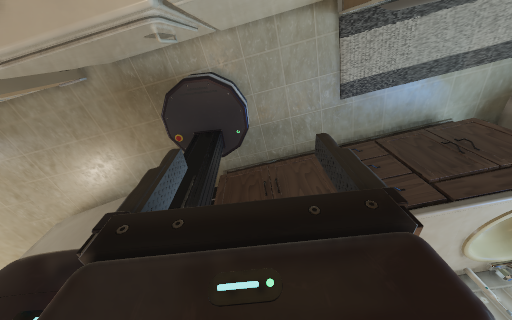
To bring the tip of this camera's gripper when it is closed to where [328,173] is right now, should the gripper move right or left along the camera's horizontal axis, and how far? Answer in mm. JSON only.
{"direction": "right", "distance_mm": 57}

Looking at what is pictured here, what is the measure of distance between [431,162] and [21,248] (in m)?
3.75

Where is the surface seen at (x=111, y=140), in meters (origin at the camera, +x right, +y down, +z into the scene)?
(-1.106, -0.149, 1.471)

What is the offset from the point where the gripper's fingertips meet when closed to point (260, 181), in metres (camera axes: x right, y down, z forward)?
(0.036, 0.151, 1.123)

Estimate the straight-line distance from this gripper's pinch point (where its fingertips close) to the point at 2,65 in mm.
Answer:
733

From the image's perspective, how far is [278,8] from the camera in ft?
2.91

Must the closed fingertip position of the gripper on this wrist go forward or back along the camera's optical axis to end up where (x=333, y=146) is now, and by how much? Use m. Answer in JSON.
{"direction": "back", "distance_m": 0.028}

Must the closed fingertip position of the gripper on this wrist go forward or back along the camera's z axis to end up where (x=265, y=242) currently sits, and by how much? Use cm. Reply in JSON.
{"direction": "back", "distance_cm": 10.2}

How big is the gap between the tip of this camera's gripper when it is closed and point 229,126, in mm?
1045

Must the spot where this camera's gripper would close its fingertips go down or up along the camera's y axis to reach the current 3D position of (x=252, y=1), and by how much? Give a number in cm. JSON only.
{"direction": "up", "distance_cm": 46.9}

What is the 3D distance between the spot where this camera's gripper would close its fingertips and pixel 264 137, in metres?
1.36

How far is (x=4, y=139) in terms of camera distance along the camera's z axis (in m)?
1.43

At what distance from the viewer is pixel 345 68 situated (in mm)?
1264

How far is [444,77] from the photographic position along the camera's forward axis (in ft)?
4.37

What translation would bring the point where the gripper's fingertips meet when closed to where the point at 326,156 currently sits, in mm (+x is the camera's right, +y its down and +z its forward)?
(56, 5, -26)

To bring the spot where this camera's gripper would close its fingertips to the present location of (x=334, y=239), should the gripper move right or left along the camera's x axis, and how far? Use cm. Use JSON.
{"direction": "right", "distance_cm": 3.0}

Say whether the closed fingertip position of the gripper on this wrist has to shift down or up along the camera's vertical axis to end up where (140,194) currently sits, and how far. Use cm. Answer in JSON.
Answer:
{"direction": "down", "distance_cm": 2.7}

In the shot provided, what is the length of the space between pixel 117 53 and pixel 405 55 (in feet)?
5.29

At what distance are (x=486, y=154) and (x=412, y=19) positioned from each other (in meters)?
0.86

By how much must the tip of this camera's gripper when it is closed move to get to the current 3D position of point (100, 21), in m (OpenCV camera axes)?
(-0.298, -0.263, 0.212)
